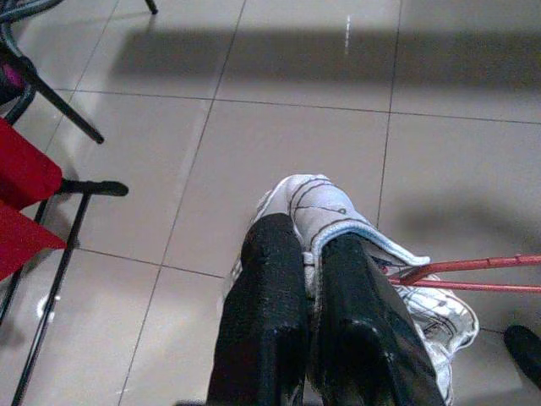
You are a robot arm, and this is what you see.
Does the point at (115, 192) appear deeper in the image than the point at (325, 196)?
(A) No
(B) Yes
Answer:
B
How much more distant from the viewpoint is the point at (81, 151) than the point at (312, 281)?
(A) 48 centimeters
(B) 215 centimeters
(C) 455 centimeters
(D) 102 centimeters
Answer:
D
What's the range from the camera to the point at (486, 151)?
(A) 51 centimeters
(B) 88 centimeters
(C) 18 centimeters
(D) 30 centimeters
Answer:
B
What is the true 3D distance from the point at (77, 273) to the point at (461, 168)?
(A) 45 centimeters
(B) 108 centimeters
(C) 169 centimeters
(D) 70 centimeters
Answer:
B
